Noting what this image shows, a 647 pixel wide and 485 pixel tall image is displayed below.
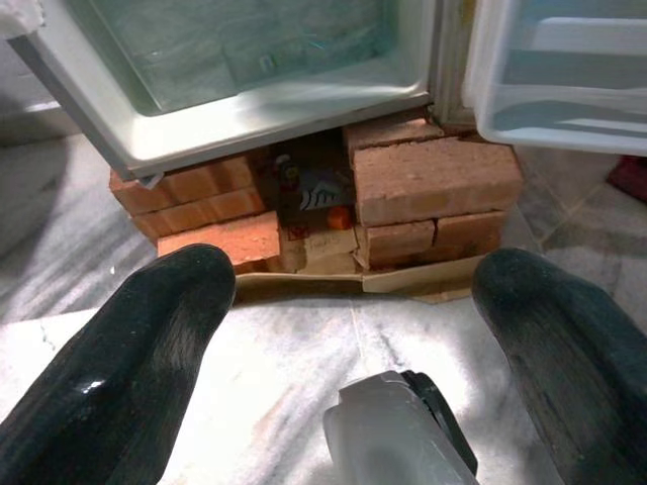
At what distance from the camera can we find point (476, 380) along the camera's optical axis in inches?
23.12

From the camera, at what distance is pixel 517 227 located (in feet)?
2.340

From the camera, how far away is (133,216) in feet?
2.156

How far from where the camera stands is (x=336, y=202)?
0.769m

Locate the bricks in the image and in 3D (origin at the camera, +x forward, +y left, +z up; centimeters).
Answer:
(435, 182), at (53.1, -14.1, 7.7)

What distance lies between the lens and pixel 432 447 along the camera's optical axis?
0.666ft

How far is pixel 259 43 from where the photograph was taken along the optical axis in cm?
55.4

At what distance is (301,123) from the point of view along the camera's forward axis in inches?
21.98

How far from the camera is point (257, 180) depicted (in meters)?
0.658

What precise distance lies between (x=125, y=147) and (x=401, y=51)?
1.299 feet

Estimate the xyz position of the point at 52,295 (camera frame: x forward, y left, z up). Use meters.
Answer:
(0.765, 0.510, -0.100)

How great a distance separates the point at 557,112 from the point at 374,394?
325 mm

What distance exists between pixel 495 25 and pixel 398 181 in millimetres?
224

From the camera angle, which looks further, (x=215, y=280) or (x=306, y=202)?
(x=306, y=202)

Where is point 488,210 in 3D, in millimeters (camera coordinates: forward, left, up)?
(570, -226, 43)

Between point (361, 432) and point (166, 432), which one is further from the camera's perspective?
point (361, 432)

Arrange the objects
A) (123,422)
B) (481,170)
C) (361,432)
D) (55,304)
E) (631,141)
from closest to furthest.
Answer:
(123,422)
(361,432)
(631,141)
(481,170)
(55,304)

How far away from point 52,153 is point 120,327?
1.143 meters
